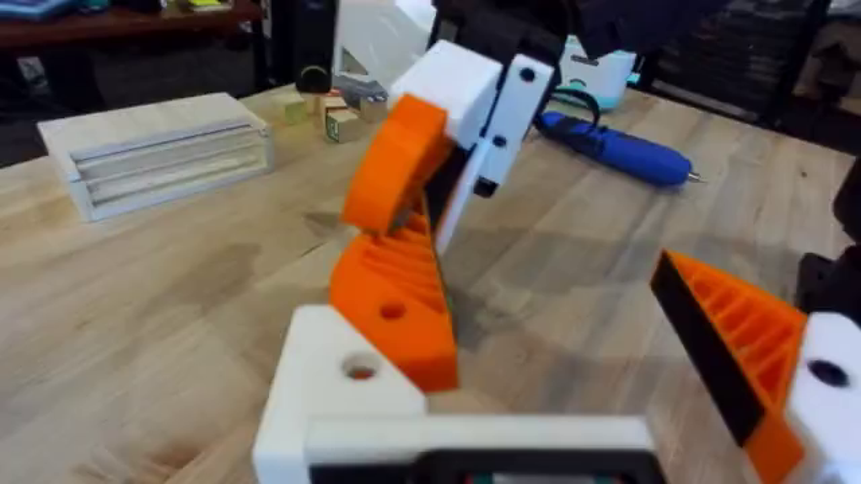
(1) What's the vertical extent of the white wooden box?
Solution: I'd say 2.1 in.
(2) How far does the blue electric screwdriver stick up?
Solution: It's 1.5 in tall.
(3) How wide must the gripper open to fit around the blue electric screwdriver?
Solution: Roughly 1.8 in.
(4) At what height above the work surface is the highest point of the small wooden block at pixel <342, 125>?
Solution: Its top is 1.2 in up.
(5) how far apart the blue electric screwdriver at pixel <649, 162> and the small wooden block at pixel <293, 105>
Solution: I get 17.6 in.
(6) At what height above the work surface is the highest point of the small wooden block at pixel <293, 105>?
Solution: It reaches 1.2 in.
